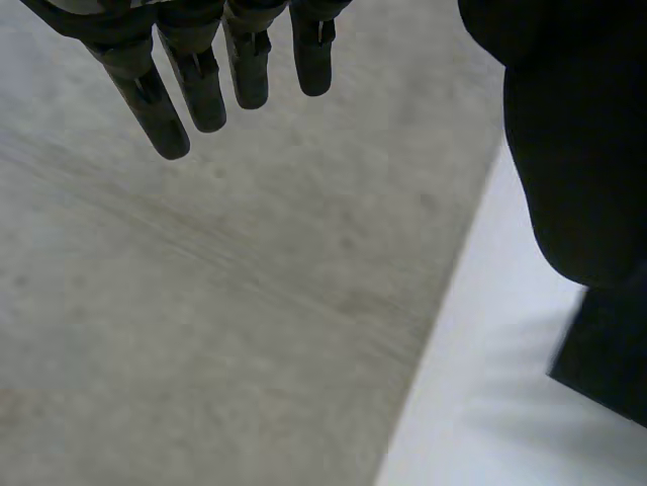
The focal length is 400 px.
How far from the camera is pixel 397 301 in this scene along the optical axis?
0.53 metres

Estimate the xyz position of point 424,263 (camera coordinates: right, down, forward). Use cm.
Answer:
(13.7, 2.4, 54.8)

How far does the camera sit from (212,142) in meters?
0.57

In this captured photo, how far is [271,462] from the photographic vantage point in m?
0.45

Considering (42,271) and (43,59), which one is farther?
(43,59)

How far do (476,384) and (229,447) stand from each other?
29.0 centimetres

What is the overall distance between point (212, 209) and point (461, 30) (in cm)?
53.6

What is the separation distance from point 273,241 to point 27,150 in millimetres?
359

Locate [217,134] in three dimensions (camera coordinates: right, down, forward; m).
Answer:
(-0.155, -0.163, 0.577)

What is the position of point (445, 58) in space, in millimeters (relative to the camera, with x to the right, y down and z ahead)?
(206, -320, 671)

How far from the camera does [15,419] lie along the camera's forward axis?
1.429ft

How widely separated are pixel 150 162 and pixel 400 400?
1.510 ft

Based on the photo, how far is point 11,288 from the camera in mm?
479

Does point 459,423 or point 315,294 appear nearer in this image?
point 459,423

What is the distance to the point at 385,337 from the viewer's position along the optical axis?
50.9cm

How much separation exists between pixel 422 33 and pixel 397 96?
147 millimetres

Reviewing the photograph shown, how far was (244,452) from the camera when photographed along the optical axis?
45.0cm

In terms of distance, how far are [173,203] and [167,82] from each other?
20.0 cm

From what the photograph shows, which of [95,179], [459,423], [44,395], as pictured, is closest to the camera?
[459,423]

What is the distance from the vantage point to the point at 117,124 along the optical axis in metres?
0.56

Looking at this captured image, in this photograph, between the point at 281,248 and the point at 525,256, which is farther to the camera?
the point at 281,248

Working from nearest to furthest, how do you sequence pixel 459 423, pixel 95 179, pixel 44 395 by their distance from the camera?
1. pixel 459 423
2. pixel 44 395
3. pixel 95 179

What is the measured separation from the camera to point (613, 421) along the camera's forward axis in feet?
0.57
